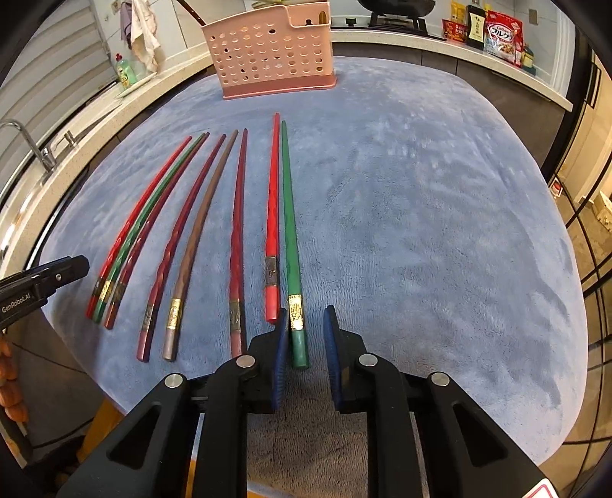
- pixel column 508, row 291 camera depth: 114 mm
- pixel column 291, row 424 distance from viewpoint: 96 mm
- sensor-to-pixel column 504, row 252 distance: 127 mm
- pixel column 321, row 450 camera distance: 87 mm
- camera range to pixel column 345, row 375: 74 mm
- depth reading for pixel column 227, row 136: 235 mm
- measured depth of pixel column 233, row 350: 116 mm
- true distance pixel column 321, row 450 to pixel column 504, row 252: 172 mm
